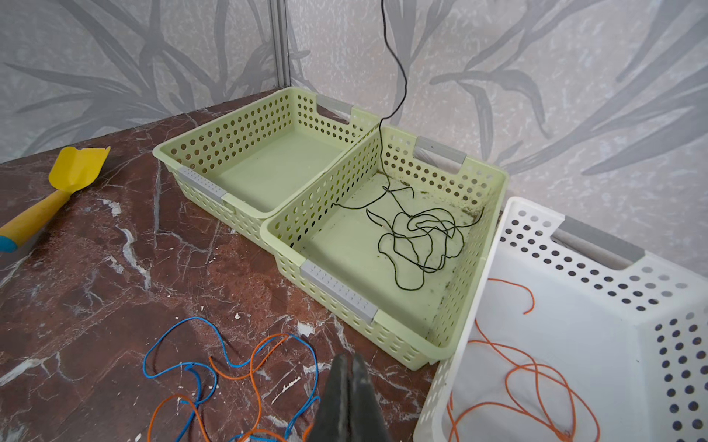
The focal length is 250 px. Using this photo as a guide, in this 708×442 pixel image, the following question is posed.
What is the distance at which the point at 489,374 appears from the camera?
0.852ft

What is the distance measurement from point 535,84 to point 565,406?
0.38 m

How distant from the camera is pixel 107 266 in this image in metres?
0.31

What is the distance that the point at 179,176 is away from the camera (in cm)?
31.5

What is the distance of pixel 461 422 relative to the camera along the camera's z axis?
0.763 feet

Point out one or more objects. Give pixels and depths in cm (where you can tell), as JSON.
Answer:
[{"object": "dark cable", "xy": [406, 80]}, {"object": "yellow scoop", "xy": [72, 168], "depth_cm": 40.0}]

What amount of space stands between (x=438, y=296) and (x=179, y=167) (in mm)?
358

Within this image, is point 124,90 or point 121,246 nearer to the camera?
point 121,246

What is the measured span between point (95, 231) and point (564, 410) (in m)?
0.59

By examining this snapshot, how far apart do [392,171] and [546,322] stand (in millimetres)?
302

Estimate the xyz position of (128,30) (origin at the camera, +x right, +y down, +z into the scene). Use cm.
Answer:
(-42.2, -34.9, 48.1)

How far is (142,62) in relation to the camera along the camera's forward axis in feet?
1.70

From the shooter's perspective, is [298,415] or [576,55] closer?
[298,415]

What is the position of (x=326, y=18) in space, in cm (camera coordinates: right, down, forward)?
(-4.5, -42.9, 55.8)

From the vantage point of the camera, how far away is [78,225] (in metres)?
0.34

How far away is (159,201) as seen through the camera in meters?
0.38

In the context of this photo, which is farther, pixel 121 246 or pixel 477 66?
pixel 477 66

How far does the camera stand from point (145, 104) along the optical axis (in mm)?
558
